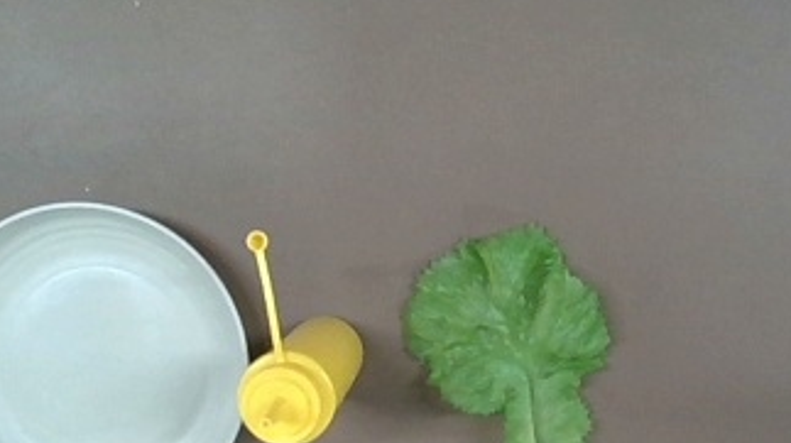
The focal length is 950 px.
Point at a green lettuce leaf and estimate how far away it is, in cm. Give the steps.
Position in the image: (508, 334)
Opposite edges: (449, 255), (589, 435)
Size in the image = √((589 - 449)² + (435 - 255)²) = 228 px
Physical size ≈ 14.1 cm
Distance from the camera = focal length · physical size / size in the image = 950 · 14.1 / 228 = 58.8 cm
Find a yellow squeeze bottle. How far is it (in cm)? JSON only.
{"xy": [295, 385], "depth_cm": 44.3}
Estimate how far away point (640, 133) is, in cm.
57.2
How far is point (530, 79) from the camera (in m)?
0.57
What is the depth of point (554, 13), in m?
0.56
